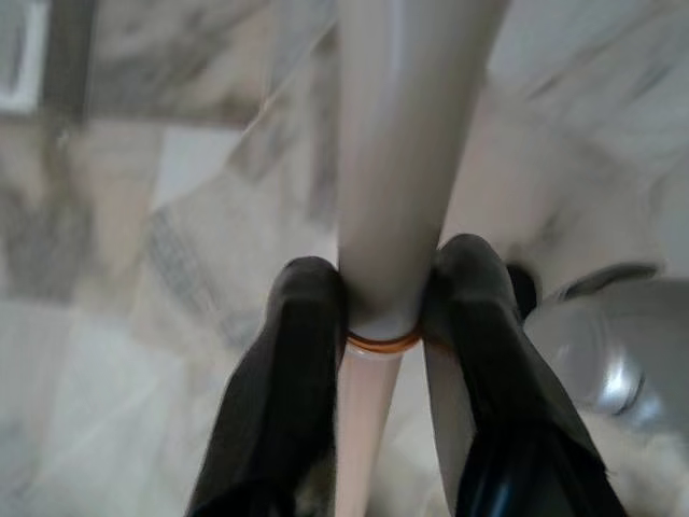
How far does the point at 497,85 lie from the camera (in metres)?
0.64

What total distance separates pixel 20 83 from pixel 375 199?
0.84 meters

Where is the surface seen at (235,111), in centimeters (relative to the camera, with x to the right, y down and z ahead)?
(-18.3, -23.6, 69.8)

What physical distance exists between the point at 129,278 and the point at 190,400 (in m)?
0.23

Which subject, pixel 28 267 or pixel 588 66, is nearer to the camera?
pixel 588 66

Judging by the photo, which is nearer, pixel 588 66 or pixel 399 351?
pixel 399 351

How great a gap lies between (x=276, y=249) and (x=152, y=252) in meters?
0.22

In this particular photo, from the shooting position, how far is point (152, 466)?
0.77 metres

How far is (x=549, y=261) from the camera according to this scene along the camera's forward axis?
24.97 inches

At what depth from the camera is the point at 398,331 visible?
0.10 metres

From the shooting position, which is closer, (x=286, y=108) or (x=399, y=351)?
(x=399, y=351)

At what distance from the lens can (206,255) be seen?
0.71m

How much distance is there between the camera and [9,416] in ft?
2.73

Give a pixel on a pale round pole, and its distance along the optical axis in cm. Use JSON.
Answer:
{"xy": [399, 163], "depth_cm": 7.1}

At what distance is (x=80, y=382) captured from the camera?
0.79 meters

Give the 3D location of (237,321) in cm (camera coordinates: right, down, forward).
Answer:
(-18.1, 10.0, 70.8)

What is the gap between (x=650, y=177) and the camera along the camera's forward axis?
0.62 meters

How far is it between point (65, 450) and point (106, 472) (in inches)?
3.67
